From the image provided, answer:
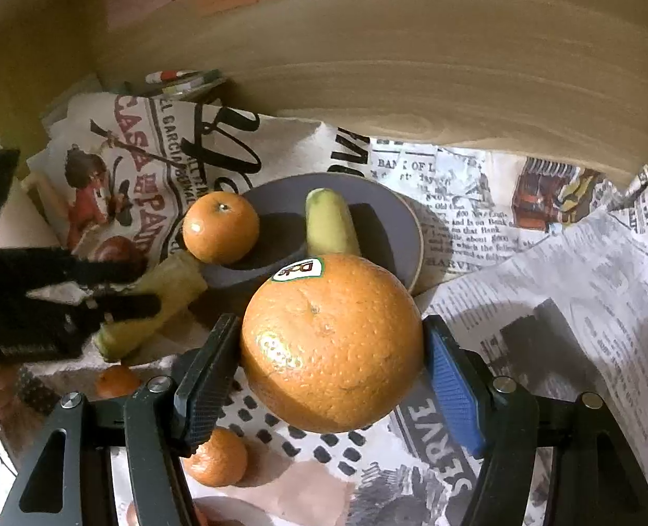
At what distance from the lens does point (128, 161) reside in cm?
31.1

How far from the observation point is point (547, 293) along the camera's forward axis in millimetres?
203

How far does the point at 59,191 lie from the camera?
1.094 feet

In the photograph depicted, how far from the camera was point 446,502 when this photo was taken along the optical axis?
12.7cm

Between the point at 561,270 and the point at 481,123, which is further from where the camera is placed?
the point at 481,123

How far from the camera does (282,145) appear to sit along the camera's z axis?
31.6 cm

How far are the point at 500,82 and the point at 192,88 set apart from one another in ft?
1.047

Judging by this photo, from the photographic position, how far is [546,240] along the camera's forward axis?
0.802 ft

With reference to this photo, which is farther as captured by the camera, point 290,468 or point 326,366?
point 290,468

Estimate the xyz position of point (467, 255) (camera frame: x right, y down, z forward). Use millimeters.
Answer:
(119, -5, 250)

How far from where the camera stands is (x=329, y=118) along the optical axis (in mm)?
333

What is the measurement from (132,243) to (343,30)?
29.6 cm

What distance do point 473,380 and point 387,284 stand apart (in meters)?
0.042

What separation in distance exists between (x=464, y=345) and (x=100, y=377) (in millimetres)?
252

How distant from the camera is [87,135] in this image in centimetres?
28.7

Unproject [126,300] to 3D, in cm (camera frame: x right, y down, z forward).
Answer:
(-12.0, 2.4, 16.9)

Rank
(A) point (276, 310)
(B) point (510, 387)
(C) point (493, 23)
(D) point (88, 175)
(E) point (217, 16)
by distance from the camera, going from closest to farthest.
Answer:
(B) point (510, 387) → (A) point (276, 310) → (C) point (493, 23) → (E) point (217, 16) → (D) point (88, 175)
